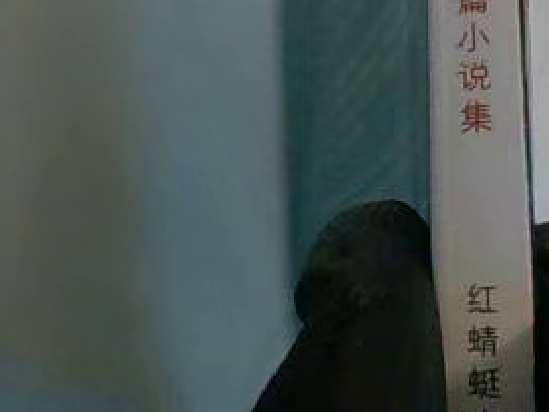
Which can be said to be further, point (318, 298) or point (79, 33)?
point (79, 33)

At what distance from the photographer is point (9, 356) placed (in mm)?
181

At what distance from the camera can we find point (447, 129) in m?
0.076

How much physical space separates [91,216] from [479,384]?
0.147 m

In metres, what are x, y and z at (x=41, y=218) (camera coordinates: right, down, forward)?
(-0.051, 0.003, 0.196)

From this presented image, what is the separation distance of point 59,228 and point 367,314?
0.140 m

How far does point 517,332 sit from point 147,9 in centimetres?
19.2

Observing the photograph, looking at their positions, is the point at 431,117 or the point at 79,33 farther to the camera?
the point at 79,33

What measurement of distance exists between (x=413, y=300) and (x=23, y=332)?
0.433 ft

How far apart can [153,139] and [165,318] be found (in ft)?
0.159

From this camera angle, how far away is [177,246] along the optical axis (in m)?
0.219

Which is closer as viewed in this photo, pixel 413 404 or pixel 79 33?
pixel 413 404

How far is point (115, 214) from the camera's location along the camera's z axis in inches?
8.23

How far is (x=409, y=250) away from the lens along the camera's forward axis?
0.077 metres

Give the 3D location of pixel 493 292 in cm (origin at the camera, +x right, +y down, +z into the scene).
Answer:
(1.9, 0.8, 7.1)

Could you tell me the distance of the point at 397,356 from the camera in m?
0.065

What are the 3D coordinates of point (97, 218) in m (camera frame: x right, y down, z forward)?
(-0.041, 0.003, 0.205)

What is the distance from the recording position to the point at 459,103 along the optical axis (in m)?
0.077

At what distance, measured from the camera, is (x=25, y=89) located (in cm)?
20.7

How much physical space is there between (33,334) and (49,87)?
6.2cm

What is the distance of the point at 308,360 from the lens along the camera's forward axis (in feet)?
0.226
